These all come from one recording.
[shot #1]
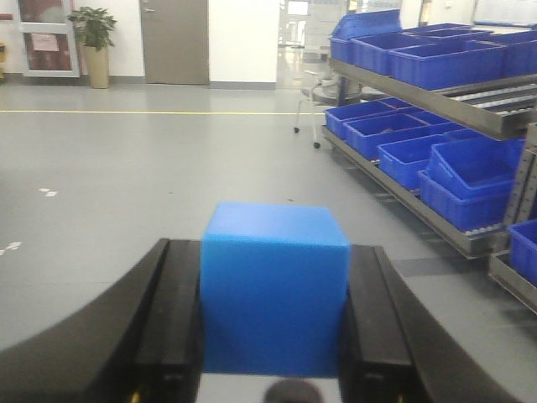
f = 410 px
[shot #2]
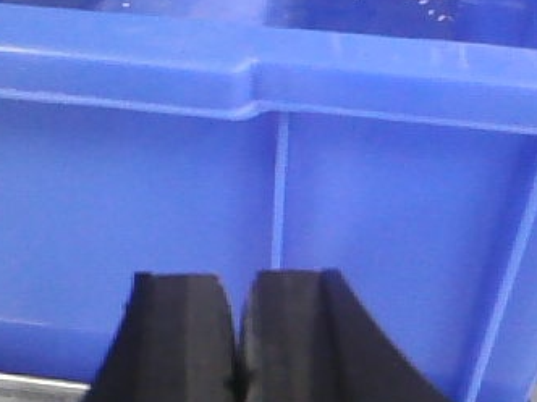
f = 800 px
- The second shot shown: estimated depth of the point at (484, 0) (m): 0.5
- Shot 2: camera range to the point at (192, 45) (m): 0.2
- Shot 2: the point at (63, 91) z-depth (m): 0.2
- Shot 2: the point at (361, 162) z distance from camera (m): 0.2
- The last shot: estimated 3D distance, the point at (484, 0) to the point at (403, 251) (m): 0.3
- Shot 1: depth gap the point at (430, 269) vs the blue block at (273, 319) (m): 1.8
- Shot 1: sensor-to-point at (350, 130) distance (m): 2.7
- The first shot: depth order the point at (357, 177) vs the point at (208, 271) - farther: point at (357, 177)
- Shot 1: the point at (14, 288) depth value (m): 1.6
